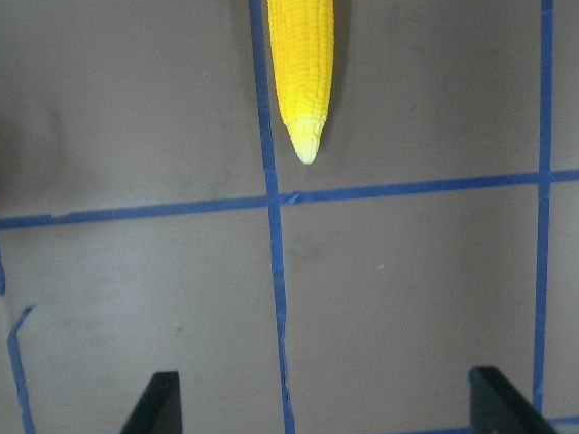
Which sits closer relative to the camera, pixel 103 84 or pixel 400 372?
pixel 103 84

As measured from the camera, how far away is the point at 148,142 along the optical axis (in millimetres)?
399

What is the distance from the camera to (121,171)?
0.403m

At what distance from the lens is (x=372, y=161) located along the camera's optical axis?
40.9 centimetres

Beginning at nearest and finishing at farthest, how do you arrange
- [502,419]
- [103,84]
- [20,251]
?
[502,419] < [103,84] < [20,251]

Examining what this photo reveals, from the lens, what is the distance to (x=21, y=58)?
381 millimetres

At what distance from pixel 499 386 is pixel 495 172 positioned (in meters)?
0.319

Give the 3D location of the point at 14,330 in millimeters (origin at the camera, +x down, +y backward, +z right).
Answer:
(103, -430, -248)

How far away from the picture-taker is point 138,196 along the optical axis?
0.409 meters

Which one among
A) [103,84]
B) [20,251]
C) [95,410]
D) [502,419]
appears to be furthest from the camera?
[95,410]

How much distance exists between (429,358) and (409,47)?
279 millimetres

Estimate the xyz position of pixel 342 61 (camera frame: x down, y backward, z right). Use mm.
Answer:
(-128, -391, 44)

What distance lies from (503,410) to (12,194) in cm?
41.0

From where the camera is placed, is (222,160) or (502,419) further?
(222,160)

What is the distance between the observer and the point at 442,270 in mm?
432

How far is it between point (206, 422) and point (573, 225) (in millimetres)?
382

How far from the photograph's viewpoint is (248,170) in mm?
407

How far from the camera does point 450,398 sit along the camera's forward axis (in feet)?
1.505

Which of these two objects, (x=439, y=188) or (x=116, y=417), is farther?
(x=116, y=417)

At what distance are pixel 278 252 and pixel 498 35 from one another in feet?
0.847

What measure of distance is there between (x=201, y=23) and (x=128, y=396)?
0.340 m

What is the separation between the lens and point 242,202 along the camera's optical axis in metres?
0.412

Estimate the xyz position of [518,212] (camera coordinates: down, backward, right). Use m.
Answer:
(-0.004, -0.423, 0.203)
